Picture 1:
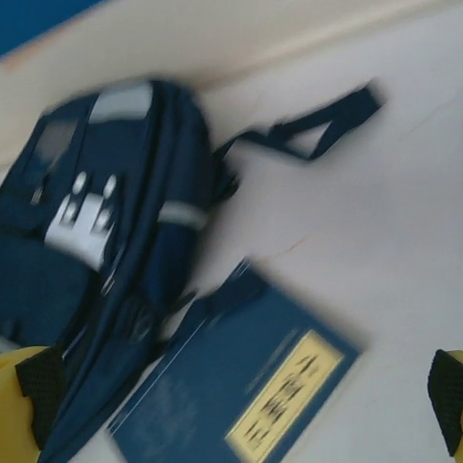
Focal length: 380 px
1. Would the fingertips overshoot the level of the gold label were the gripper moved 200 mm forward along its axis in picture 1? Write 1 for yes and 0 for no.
1
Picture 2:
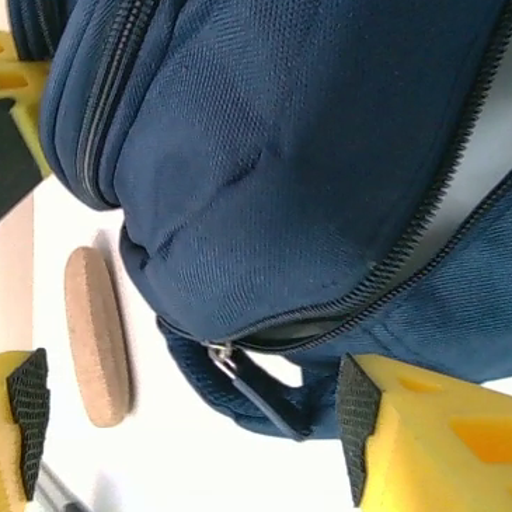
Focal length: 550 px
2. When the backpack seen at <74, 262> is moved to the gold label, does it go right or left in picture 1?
right
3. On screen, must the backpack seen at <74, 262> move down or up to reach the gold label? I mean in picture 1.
down
